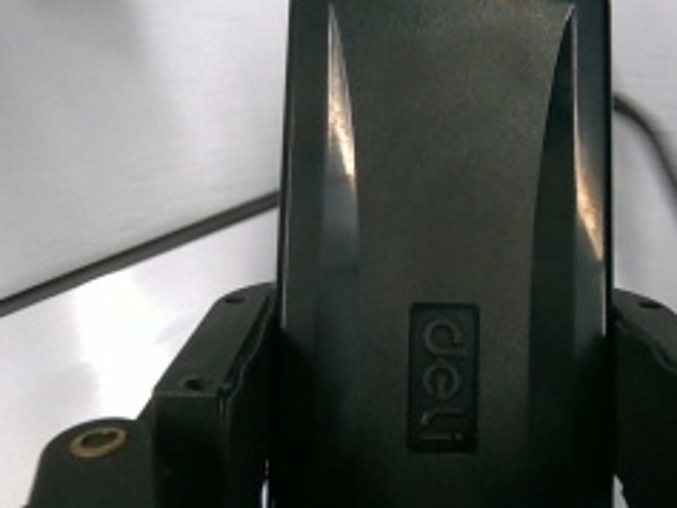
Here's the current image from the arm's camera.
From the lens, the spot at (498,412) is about 74 mm away.
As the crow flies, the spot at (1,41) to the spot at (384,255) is 105 mm.
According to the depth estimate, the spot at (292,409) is 76 mm from the camera.
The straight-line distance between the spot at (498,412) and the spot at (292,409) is 25 mm.
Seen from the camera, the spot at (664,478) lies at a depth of 65 mm.
